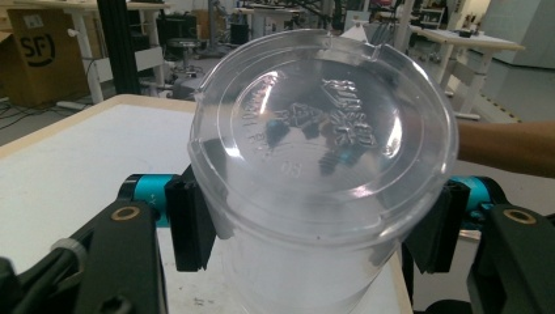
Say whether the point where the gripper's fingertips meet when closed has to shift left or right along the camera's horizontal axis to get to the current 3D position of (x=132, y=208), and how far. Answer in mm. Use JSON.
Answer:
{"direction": "left", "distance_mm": 46}

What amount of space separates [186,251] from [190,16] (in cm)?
405.4

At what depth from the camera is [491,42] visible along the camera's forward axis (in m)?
2.447

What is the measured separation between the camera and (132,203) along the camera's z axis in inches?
2.87

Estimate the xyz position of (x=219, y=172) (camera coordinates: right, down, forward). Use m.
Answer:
(-0.015, 0.004, 0.074)

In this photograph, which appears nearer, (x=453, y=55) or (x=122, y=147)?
(x=122, y=147)

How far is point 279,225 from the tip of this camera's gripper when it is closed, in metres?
0.049

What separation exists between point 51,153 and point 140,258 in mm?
459

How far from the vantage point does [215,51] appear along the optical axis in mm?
4078

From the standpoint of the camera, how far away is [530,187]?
1732mm

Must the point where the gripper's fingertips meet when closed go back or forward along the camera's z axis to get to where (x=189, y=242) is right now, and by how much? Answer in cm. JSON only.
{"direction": "back", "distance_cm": 3.2}

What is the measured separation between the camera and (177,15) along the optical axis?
11.508ft

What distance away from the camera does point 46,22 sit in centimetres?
199.3

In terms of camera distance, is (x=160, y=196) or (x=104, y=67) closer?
(x=160, y=196)

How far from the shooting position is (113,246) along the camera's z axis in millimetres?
58

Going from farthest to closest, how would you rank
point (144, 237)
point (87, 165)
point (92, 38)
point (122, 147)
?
1. point (92, 38)
2. point (122, 147)
3. point (87, 165)
4. point (144, 237)

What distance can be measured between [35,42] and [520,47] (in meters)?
3.797

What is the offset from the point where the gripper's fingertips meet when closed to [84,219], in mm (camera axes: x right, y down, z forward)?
(-215, 58, 185)

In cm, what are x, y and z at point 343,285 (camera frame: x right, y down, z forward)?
(2.0, 3.8, 8.4)

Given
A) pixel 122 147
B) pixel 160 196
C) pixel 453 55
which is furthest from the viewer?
pixel 453 55

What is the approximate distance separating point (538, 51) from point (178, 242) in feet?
18.322

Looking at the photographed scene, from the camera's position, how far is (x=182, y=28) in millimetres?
3406

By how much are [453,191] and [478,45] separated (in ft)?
10.042

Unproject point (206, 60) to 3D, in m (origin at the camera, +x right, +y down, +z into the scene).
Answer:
(-0.953, -1.282, 3.774)

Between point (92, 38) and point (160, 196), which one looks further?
point (92, 38)

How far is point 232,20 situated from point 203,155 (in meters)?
4.579

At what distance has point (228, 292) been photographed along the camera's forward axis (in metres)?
0.238
